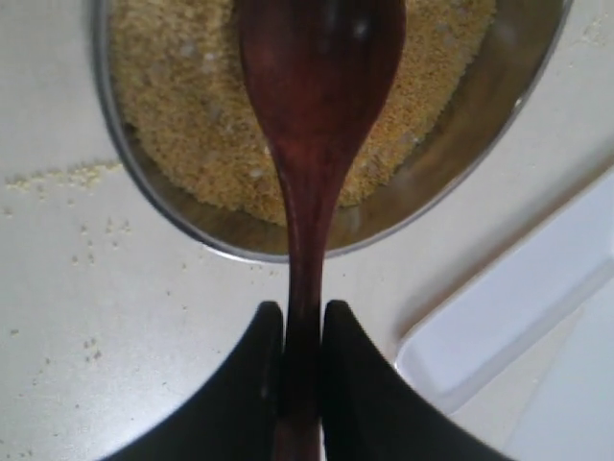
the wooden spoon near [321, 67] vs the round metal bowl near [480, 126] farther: the round metal bowl
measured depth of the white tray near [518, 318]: 450 millimetres
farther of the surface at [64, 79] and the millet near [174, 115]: the surface at [64, 79]
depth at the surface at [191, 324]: 237 millimetres
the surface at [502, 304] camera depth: 413 millimetres
